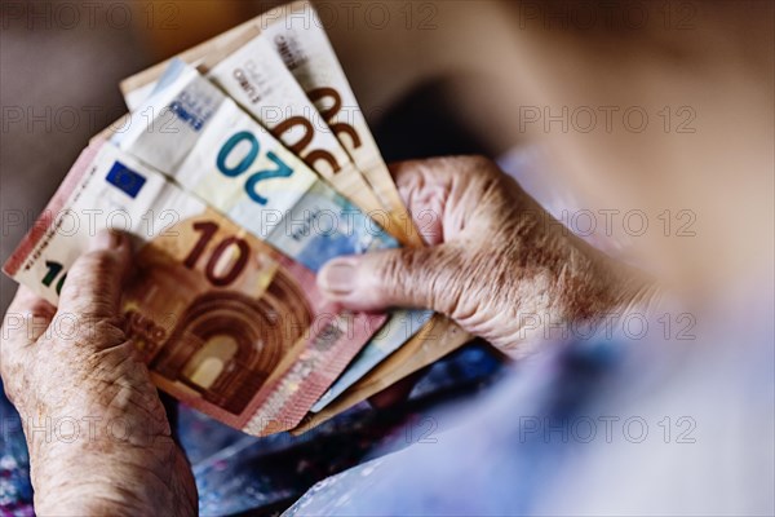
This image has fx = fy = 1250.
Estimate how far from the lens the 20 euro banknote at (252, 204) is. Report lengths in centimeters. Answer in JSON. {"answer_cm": 46.5}
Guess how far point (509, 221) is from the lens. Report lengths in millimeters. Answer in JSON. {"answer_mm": 459}
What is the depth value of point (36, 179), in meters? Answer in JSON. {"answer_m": 0.467}
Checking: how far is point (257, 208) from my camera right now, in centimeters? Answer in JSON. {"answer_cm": 46.5}
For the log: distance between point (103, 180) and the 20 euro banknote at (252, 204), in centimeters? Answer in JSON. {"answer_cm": 5.5}
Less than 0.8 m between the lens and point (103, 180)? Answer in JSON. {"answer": true}
